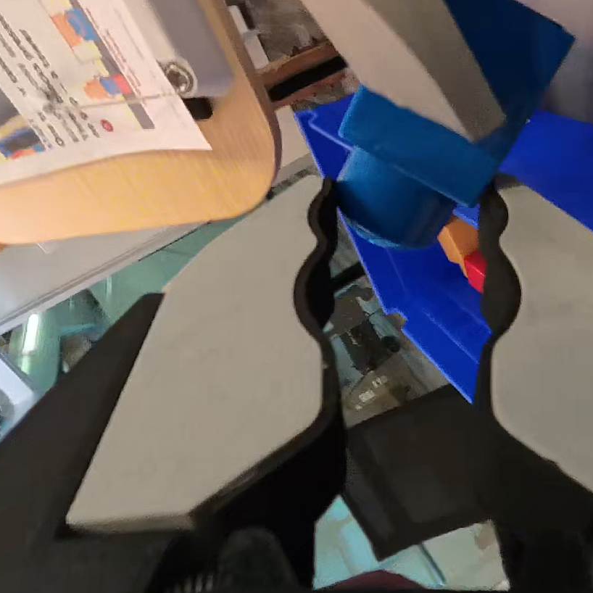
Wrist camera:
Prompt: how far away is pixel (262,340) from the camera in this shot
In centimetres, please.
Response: About 8.7 centimetres.

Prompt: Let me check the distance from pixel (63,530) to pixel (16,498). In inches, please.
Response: It comes to 0.3 inches.

